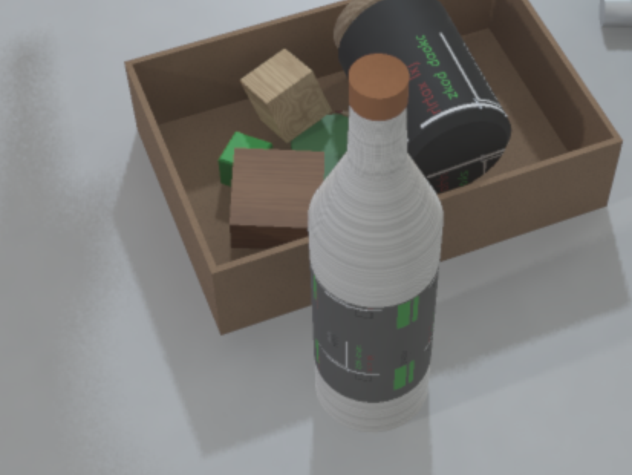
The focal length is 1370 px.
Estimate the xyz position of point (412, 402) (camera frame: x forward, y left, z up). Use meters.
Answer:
(0.884, -0.062, -0.106)

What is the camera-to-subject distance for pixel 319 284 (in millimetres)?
790

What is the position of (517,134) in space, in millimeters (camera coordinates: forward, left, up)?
(1040, -154, 79)

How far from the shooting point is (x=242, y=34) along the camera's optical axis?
101.0 centimetres

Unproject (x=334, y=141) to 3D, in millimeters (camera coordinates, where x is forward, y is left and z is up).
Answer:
(1011, -14, 71)

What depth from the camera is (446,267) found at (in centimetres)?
97.3

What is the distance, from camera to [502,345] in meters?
0.934

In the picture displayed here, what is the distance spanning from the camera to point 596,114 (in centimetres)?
96.0

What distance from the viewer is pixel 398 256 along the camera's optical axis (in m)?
0.744

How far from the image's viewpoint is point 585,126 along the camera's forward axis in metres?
0.984

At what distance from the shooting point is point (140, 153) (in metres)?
1.040

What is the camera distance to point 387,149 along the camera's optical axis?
2.295 feet
